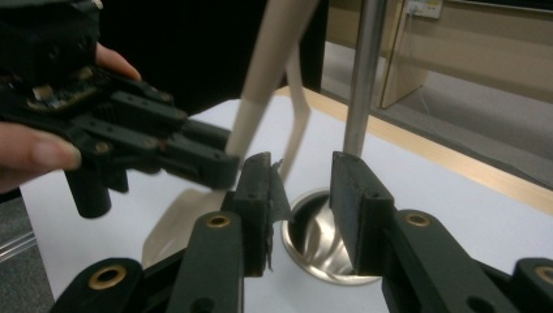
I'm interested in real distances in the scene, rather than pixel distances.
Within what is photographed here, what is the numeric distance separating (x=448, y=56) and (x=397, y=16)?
0.355m

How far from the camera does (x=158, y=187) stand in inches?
16.49

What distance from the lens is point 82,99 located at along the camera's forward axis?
0.528 feet

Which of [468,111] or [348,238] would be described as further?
[468,111]

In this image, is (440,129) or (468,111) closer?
(440,129)

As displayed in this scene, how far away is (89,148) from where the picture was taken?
13.9cm

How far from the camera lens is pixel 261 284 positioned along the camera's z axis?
0.998 feet

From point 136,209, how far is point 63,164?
0.276 meters

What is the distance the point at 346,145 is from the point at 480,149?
169.9 centimetres

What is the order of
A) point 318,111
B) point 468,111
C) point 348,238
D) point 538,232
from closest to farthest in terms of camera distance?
1. point 348,238
2. point 538,232
3. point 318,111
4. point 468,111

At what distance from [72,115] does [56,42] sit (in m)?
0.038

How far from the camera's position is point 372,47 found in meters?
0.214

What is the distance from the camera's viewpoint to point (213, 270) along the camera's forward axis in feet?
0.179

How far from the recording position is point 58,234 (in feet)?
1.170

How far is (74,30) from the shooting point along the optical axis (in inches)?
6.12

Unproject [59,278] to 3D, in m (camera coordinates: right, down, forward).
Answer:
(-0.240, 0.136, 0.312)

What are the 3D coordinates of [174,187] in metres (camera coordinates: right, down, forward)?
(-0.150, 0.045, 0.418)

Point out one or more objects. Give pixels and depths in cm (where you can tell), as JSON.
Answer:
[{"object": "steel utensil stand", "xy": [363, 71], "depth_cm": 22.6}, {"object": "beige spoon", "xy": [298, 124]}]
